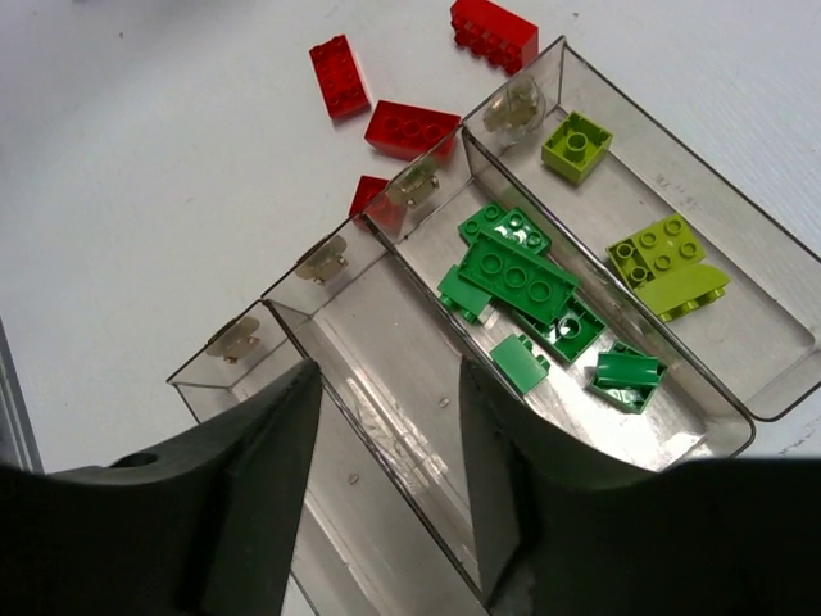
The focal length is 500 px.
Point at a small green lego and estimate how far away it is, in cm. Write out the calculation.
Location: (577, 146)
Edges: (559, 172), (592, 122)
Span in the image = √((592 − 559)² + (172 − 122)²) = 60 px
Real span ≈ 3.7 cm
Distance from the camera = focal length × real span ÷ span in the image = 500 × 3.7 ÷ 60 = 30.8 cm
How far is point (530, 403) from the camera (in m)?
0.317
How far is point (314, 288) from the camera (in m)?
0.338
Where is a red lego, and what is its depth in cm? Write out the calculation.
Location: (340, 84)
Edges: (320, 84), (357, 71)
Span in the image = √((357 − 320)² + (84 − 71)²) = 39 px
Real span ≈ 3.1 cm
Distance from the camera = focal length × real span ÷ span in the image = 500 × 3.1 ÷ 39 = 39.7 cm
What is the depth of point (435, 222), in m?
0.358
